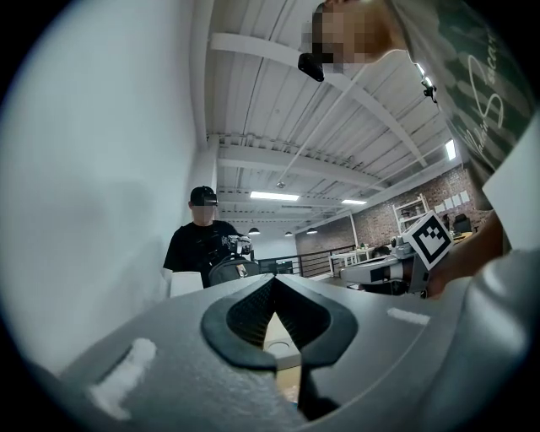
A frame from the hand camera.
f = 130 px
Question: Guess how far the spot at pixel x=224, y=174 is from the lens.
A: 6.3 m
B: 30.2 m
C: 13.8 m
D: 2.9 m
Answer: D

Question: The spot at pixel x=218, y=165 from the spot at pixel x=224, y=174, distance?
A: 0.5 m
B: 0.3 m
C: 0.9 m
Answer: C

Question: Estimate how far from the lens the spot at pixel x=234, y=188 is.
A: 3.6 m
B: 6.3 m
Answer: A

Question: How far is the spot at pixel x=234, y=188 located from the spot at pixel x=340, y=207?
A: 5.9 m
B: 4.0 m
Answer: B

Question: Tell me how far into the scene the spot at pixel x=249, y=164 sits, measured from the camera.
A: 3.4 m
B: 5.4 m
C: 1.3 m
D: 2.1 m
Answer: D

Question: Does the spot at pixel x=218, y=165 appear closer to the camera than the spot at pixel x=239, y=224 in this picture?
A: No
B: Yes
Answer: B

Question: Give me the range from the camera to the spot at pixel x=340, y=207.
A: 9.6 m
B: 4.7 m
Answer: B

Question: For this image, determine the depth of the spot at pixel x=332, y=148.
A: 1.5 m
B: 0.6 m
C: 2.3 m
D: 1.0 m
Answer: C

